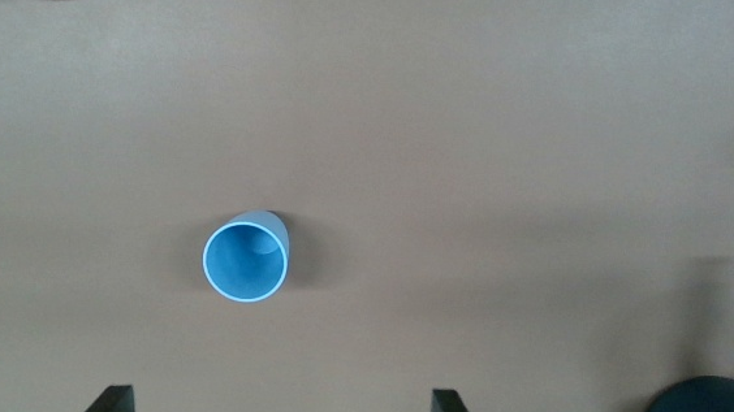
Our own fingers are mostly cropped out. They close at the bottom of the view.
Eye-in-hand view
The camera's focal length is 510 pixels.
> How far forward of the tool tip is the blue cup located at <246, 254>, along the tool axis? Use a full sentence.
Measured along the approach axis, the fingertips are short of the blue cup located at <246, 254> by 38.7 cm.
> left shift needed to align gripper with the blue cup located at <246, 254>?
Yes.
